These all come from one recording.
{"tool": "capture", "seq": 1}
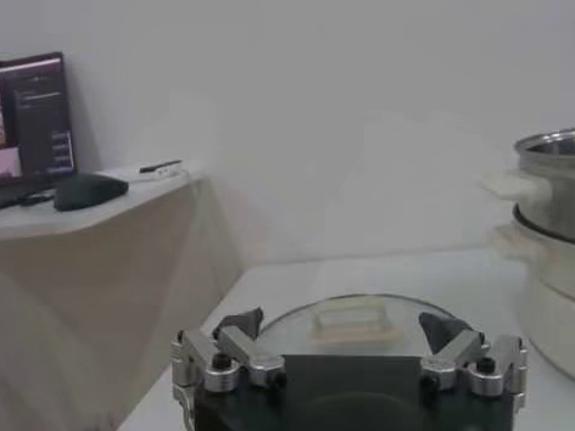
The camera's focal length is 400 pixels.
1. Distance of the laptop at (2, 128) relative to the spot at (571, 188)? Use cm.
98.0 centimetres.
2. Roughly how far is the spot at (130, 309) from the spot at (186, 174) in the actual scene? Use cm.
37.9 centimetres.
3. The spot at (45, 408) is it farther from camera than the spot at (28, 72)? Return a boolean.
True
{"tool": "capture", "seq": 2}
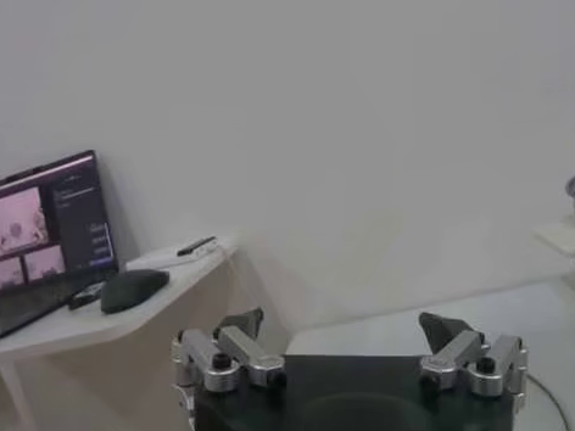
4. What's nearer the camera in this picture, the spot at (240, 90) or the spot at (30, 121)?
The spot at (240, 90).
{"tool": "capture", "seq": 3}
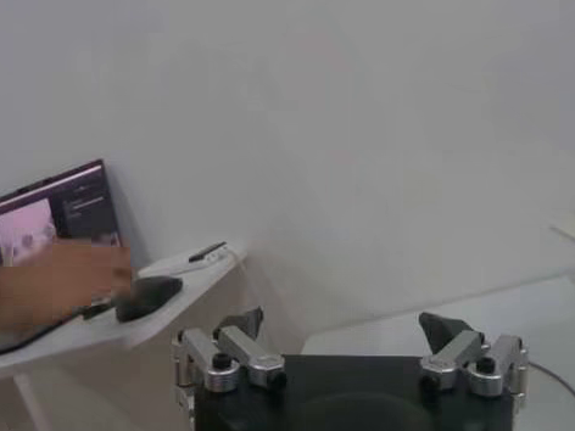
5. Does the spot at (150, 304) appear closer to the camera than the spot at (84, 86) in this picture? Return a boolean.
True
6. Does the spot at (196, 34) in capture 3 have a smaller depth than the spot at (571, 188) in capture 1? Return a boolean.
False
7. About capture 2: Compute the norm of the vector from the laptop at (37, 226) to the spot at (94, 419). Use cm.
46.1 centimetres.
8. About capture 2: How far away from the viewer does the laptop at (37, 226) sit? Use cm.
88.3 centimetres.
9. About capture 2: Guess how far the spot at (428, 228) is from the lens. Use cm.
67.9 centimetres.
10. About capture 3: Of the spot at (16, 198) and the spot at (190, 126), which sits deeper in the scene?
The spot at (16, 198).
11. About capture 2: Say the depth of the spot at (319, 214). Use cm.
72.9 centimetres.
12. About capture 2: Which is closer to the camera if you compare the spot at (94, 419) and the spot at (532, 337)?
The spot at (532, 337).
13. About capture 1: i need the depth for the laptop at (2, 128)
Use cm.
85.3 centimetres.
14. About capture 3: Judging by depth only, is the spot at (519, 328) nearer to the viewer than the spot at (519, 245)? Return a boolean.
True
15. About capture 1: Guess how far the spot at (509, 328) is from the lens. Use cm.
46.1 centimetres.
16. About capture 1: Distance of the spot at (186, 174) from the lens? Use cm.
73.2 centimetres.
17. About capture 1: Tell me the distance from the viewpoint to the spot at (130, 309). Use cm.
92.1 centimetres.
